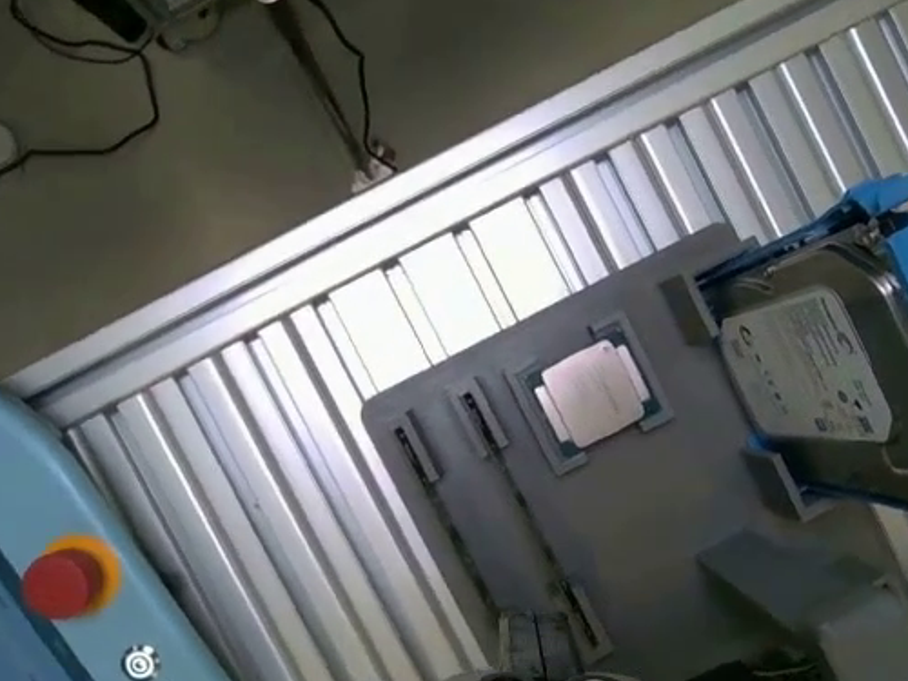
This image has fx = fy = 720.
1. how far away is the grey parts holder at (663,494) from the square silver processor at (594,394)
About 6.4 cm apart.
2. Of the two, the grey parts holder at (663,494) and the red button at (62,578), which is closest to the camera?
The closer one is the red button.
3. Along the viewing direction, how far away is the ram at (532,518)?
Maybe 35.4 cm.
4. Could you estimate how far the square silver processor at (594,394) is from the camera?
The square silver processor at (594,394) sits about 34.2 cm away.
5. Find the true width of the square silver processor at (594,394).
Close to 4.8 cm.
